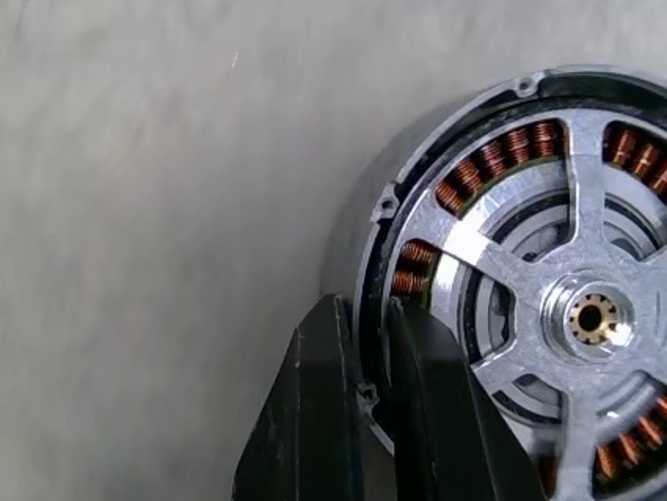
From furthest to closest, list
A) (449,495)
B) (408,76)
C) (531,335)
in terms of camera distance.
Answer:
(408,76) > (531,335) > (449,495)

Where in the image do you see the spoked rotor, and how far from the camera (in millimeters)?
[584, 316], 107 millimeters

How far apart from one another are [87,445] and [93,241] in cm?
3.9

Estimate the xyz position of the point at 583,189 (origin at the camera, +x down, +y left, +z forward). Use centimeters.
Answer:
(-1.0, -4.1, 10.5)

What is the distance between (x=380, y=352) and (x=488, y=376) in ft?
0.062

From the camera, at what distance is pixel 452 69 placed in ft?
0.501

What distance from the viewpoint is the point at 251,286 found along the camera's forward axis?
130 millimetres

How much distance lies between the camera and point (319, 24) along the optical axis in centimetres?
13.7

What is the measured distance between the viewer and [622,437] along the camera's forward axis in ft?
0.369

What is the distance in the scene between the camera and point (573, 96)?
0.108 m

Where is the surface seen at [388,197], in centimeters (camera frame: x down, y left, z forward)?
(-0.9, -0.9, 10.3)

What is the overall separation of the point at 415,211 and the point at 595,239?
31mm

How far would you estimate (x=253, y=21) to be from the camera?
130 millimetres

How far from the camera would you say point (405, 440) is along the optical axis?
0.080 meters

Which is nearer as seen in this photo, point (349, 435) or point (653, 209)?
point (349, 435)

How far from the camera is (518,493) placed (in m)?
0.067

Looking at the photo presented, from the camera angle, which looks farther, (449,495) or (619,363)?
(619,363)

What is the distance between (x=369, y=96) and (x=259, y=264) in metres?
0.047
